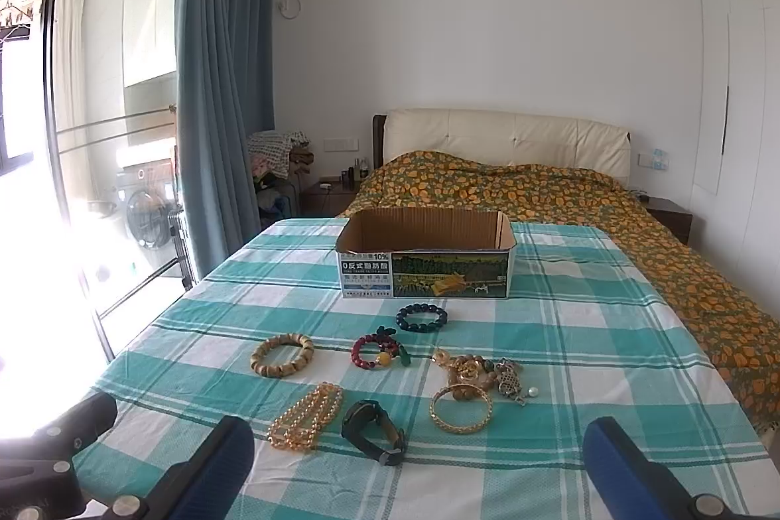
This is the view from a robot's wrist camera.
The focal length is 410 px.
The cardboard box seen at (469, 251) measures 276mm across.
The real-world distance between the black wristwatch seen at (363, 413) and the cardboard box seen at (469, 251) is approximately 324mm.
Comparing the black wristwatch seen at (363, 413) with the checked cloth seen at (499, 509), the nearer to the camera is the checked cloth.
